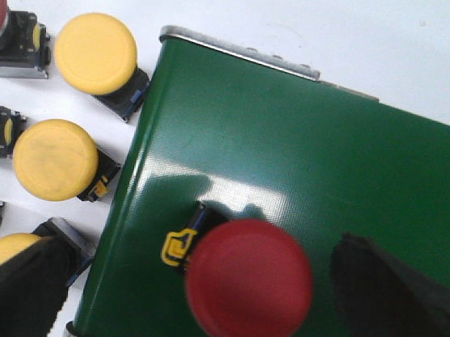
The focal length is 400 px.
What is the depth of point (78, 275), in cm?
24.3
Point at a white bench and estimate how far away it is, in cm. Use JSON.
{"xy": [396, 44], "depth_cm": 27.4}
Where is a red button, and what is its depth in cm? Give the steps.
Position in the image: (247, 283)
Endpoints: (185, 285), (312, 285)
Size in the image = 312 - 185 = 127 px
Real size: about 4.6 cm
Depth = focal length * real size / size in the image = 400 * 4.6 / 127 = 14.5 cm
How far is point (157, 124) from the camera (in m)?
0.193
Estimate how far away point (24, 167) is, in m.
0.183
